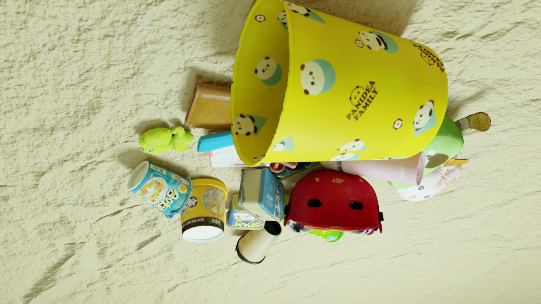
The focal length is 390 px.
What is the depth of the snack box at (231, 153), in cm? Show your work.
Edge pixels: (210, 164), (269, 163)
Real size across the line of sight ≈ 11.9 cm
Size in the image = √((269 - 210)² + (164 - 163)²) = 59 px
Depth = focal length · real size / size in the image = 390 · 11.9 / 59 = 78.7 cm
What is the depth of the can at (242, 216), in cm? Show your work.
Edge pixels: (225, 221), (265, 221)
Real size across the line of sight ≈ 9.8 cm
Size in the image = 265 - 225 = 40 px
Depth = focal length · real size / size in the image = 390 · 9.8 / 40 = 95.6 cm
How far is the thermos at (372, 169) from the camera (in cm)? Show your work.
Edge pixels: (321, 164), (424, 154)
Real size across the line of sight ≈ 20.3 cm
Size in the image = √((424 - 321)² + (164 - 154)²) = 103 px
Depth = focal length · real size / size in the image = 390 · 20.3 / 103 = 76.9 cm
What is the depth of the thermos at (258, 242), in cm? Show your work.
Edge pixels: (271, 221), (244, 261)
Real size across the line of sight ≈ 13.5 cm
Size in the image = √((271 - 244)² + (261 - 221)²) = 48 px
Depth = focal length · real size / size in the image = 390 · 13.5 / 48 = 109.7 cm
